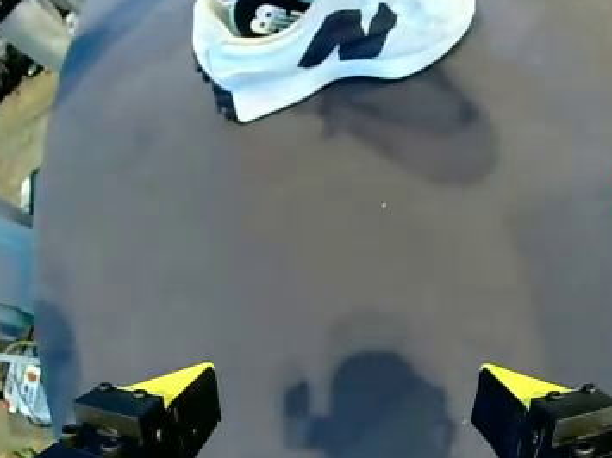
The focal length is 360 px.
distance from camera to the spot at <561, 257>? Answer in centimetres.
Roughly 25.9 centimetres from the viewpoint.
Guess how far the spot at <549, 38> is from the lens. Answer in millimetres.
About 325 millimetres from the camera.
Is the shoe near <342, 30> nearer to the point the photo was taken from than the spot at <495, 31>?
yes
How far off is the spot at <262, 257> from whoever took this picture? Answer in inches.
Its depth is about 11.9 inches.
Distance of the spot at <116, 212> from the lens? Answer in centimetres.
That's 34.1 centimetres.
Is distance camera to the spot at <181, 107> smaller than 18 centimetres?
no
